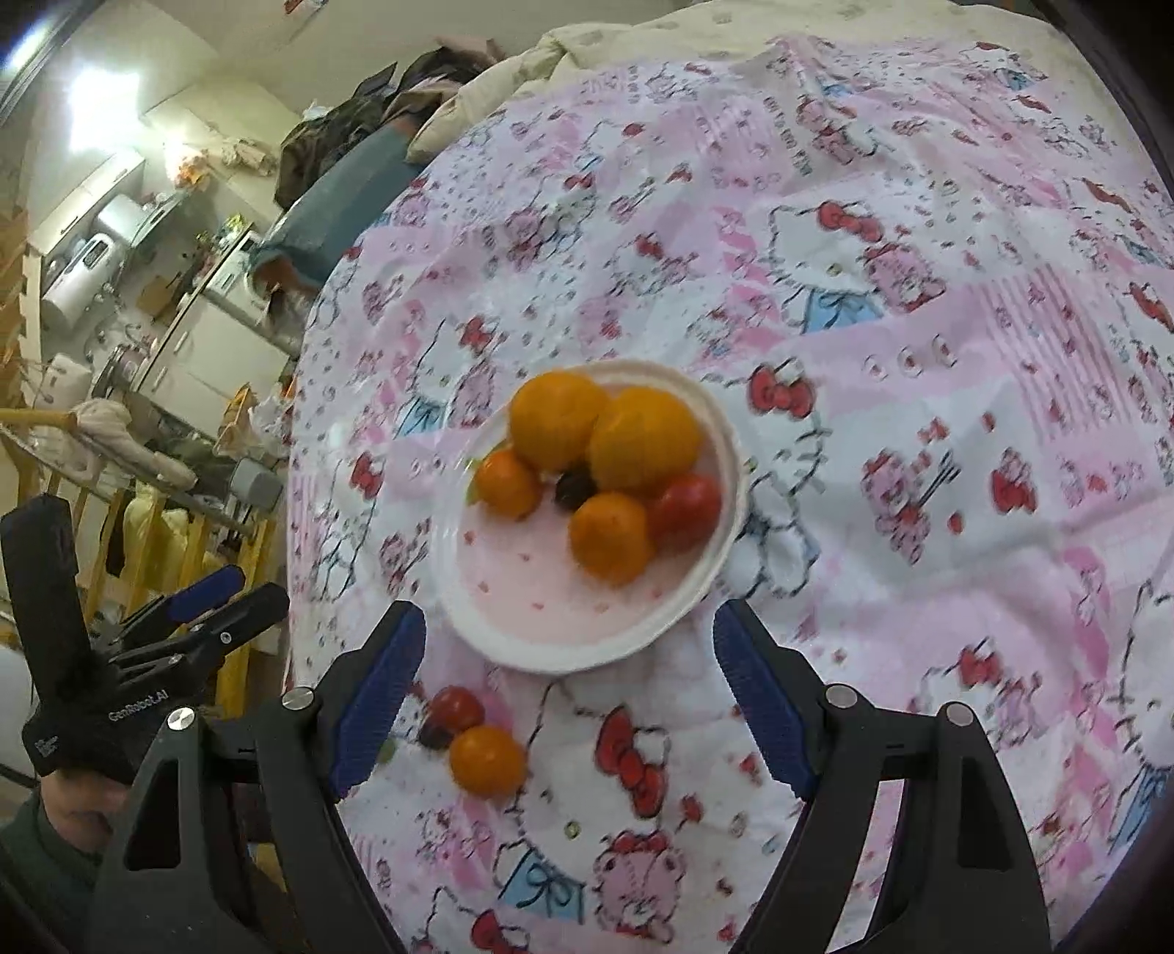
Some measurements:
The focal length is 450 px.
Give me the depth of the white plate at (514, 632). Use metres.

About 0.239 m

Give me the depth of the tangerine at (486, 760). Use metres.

About 0.205 m

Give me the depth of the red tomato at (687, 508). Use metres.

About 0.207 m

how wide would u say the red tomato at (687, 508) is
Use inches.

About 1.5 in

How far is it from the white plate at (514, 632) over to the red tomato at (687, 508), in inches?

About 4.5 in

